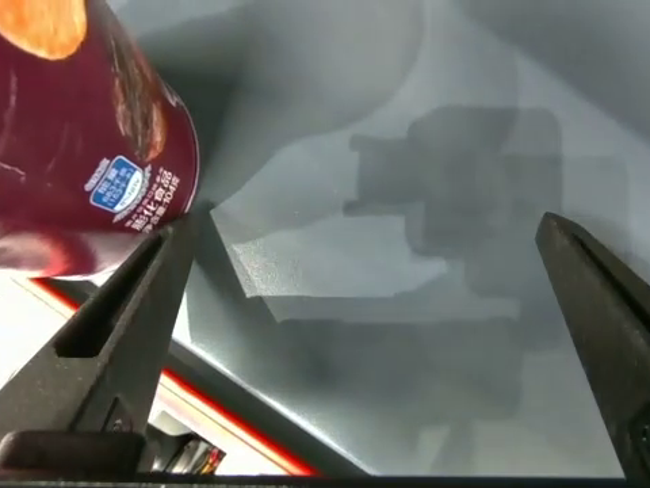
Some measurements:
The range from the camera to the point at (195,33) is 0.14 m.
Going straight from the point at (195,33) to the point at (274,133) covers 0.04 m.
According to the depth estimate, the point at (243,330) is 0.14 m from the camera.
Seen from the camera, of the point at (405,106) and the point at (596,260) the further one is the point at (405,106).
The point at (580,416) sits 0.14 m from the camera.
